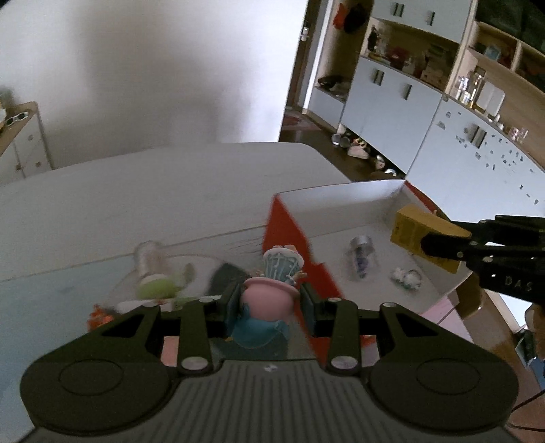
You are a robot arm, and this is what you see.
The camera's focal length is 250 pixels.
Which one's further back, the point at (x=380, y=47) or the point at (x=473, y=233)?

the point at (x=380, y=47)

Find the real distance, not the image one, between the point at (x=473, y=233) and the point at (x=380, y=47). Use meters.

2.58 m

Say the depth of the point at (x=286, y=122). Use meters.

2.61 m

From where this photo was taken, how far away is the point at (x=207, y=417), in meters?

0.04 m

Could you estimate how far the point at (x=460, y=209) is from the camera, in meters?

1.52 m

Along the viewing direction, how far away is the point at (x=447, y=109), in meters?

1.39 m

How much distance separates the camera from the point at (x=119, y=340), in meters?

0.07 m

